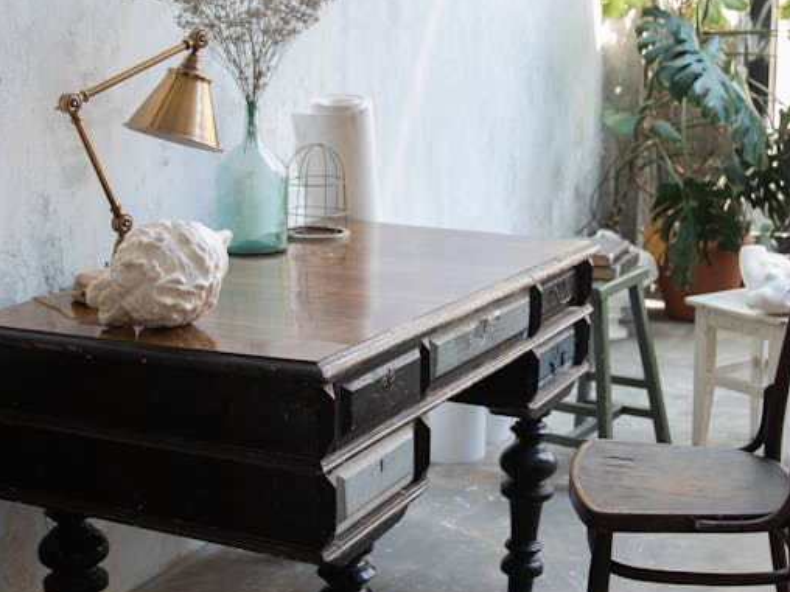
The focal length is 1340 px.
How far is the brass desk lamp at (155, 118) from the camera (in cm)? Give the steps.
Endpoints: (55, 109), (206, 38)
Real span ≈ 28.4 cm
Span in the image = √((206 − 55)² + (109 − 38)²) = 167 px
Depth = focal length × real span / span in the image = 1340 × 28.4 / 167 = 227.9 cm
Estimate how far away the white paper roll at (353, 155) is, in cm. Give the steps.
Endpoints: (342, 95), (349, 222)
Real span ≈ 28.5 cm
Span in the image = √((349 − 342)² + (222 − 95)²) = 127 px
Depth = focal length × real span / span in the image = 1340 × 28.5 / 127 = 300.7 cm
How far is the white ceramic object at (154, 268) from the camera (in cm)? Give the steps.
Endpoints: (79, 276), (225, 276)
Real span ≈ 21.4 cm
Span in the image = 225 − 79 = 146 px
Depth = focal length × real span / span in the image = 1340 × 21.4 / 146 = 196.4 cm
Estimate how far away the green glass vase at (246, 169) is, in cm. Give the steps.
Endpoints: (251, 103), (251, 256)
Real span ≈ 29.9 cm
Span in the image = 256 − 103 = 153 px
Depth = focal length × real span / span in the image = 1340 × 29.9 / 153 = 261.9 cm
